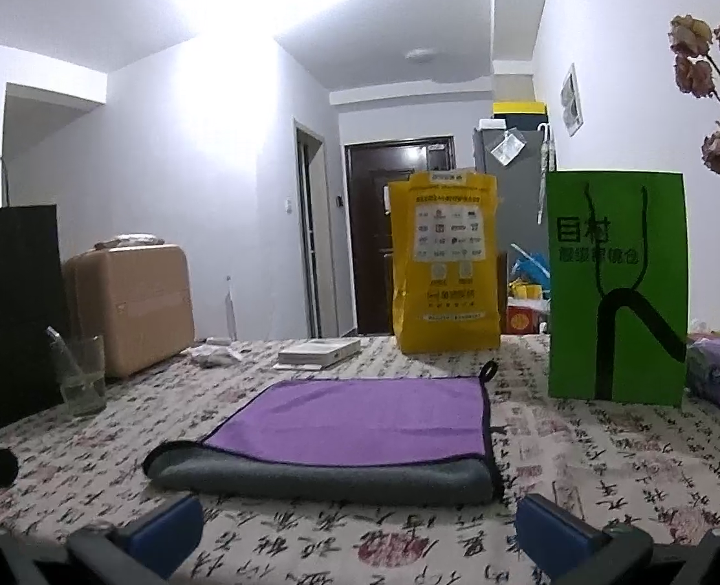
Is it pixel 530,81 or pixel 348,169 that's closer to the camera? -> Pixel 530,81.
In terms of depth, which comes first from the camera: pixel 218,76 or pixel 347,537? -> Pixel 347,537.
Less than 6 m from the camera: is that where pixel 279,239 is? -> Yes.
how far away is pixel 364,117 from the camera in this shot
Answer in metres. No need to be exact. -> 5.1 m.
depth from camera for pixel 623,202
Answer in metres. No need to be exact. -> 0.5 m.
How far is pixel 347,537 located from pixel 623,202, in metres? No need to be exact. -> 0.5 m.
